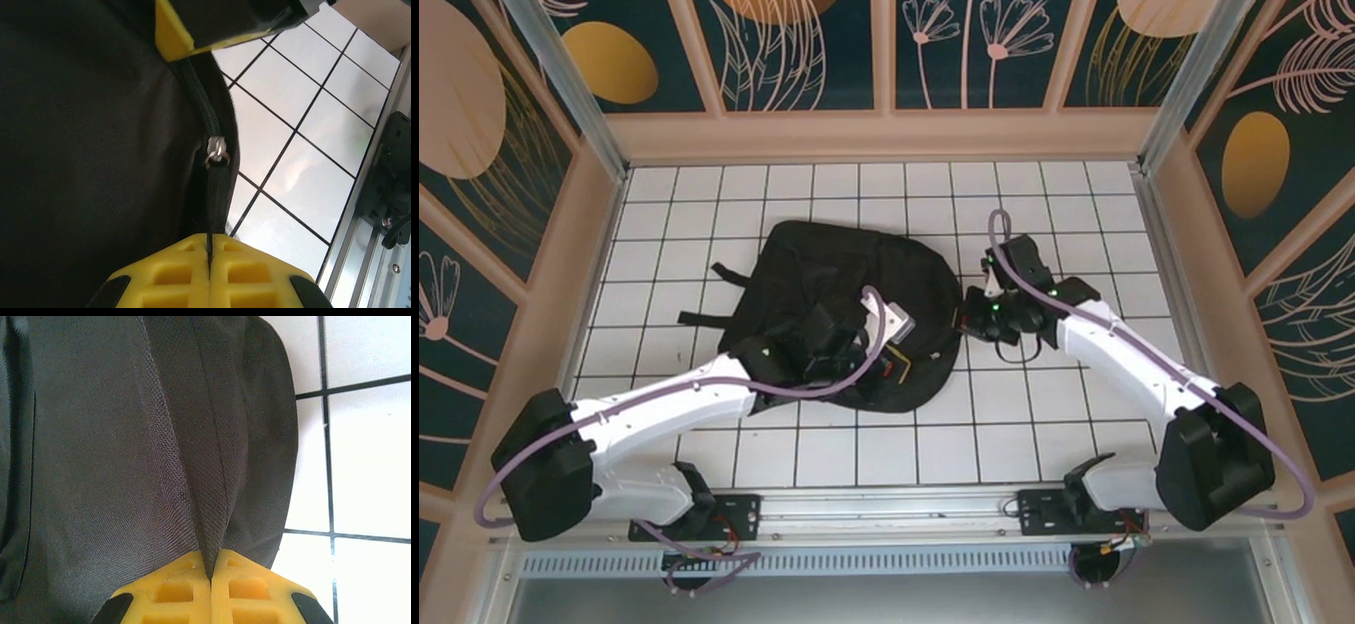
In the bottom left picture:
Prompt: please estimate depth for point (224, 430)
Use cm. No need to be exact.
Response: That's 9 cm.

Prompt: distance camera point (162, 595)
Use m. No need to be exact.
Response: It's 0.07 m away.

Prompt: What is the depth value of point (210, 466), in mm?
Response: I'd estimate 84 mm.

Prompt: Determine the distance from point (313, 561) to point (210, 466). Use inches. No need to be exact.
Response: Looks like 6 in.

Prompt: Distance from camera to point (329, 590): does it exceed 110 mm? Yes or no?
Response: yes

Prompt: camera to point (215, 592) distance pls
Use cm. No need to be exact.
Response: About 6 cm from the camera.

